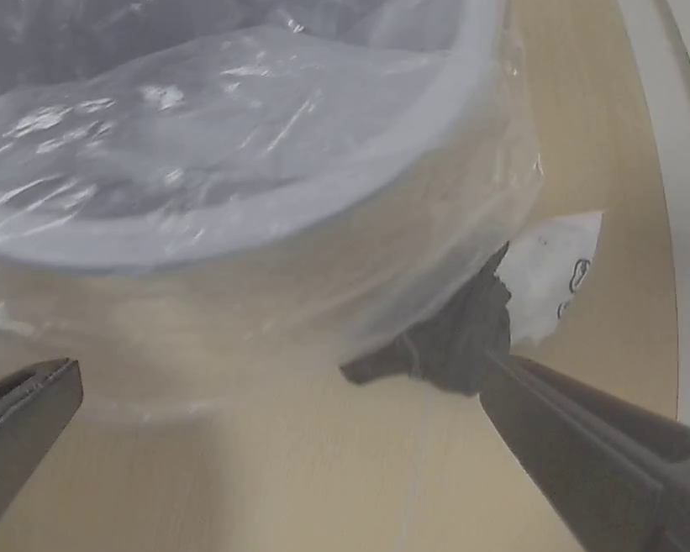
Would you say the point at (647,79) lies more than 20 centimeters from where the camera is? yes
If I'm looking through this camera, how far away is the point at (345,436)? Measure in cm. 31.7 centimeters from the camera.
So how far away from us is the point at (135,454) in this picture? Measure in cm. About 28.1 centimeters.
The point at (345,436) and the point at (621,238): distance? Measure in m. Just about 0.319 meters.
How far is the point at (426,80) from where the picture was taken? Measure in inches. Depth: 4.1 inches.
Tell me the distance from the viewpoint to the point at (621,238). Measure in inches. Somewhere near 16.0 inches.
